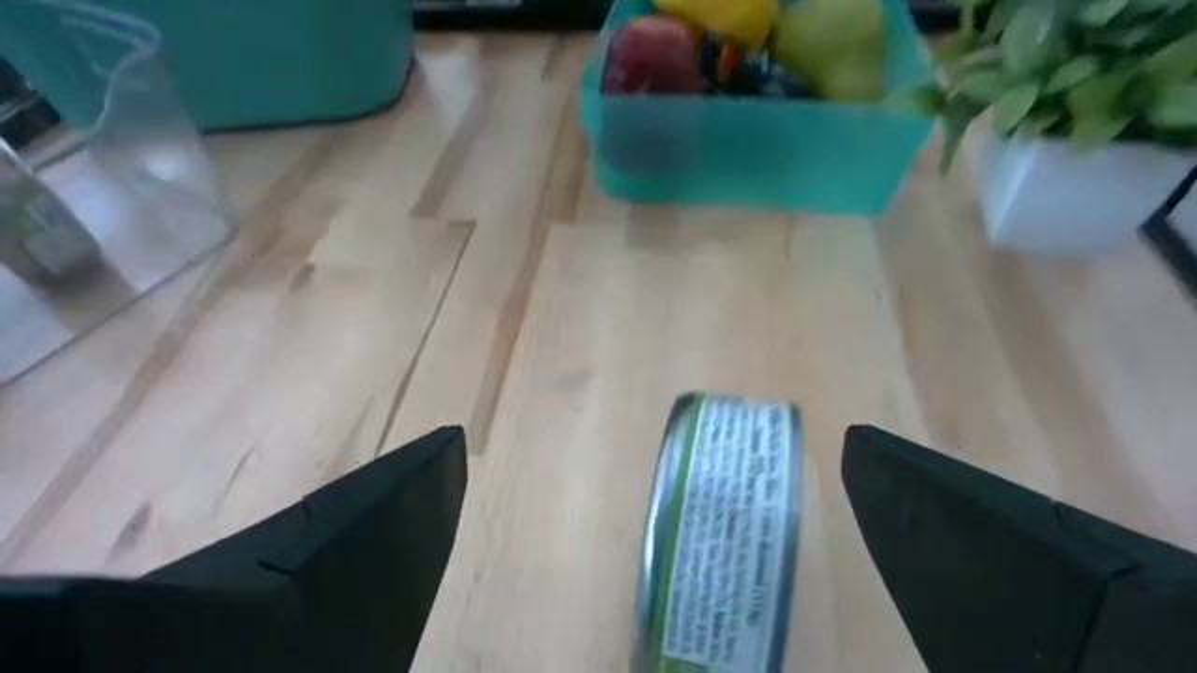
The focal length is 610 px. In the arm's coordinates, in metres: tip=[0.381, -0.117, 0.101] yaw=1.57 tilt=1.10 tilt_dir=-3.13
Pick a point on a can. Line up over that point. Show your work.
Can: pixel (722, 535)
Spot straight below the gripper: (651, 547)
Offset right in the image ≈ 0.016 m
Offset up in the image ≈ 0.000 m
Image right, in the arm's axes = (cos(yaw), sin(yaw)) = (cos(1.57), sin(1.57)) = (0.001, 1.000)
Image up, in the arm's axes = (-sin(yaw), cos(yaw)) = (-1.000, 0.001)
Move = offset right * image right + offset up * image up = 0.016 * (0.001, 1.000) + 0.000 * (-1.000, 0.001) = (0.000, 0.016) m
Target = tip + move = (0.381, -0.117) + (0.000, 0.016) = (0.381, -0.101) m
Distance to move = sqrt(0.000^2 + 0.016^2) = 0.016 m
Lined up already (within 0.02 m)? 0.016 < 0.02, so yes
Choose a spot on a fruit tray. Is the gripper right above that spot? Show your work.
Fruit tray: pixel (749, 139)
Spot straight below the gripper: (651, 547)
Offset right in the image ≈ 0.063 m
Offset up in the image ≈ 0.231 m
Image right, in the arm's axes = (cos(yaw), sin(yaw)) = (cos(1.57), sin(1.57)) = (0.001, 1.000)
Image up, in the arm's axes = (-sin(yaw), cos(yaw)) = (-1.000, 0.001)
Move = offset right * image right + offset up * image up = 0.063 * (0.001, 1.000) + 0.231 * (-1.000, 0.001) = (-0.231, 0.063) m
Target = tip + move = (0.381, -0.117) + (-0.231, 0.063) = (0.150, -0.054) m
Distance to move = sqrt((-0.231)^2 + 0.063^2) = 0.239 m
Lined up (within 0.02 m)? 0.239 >= 0.02, so no
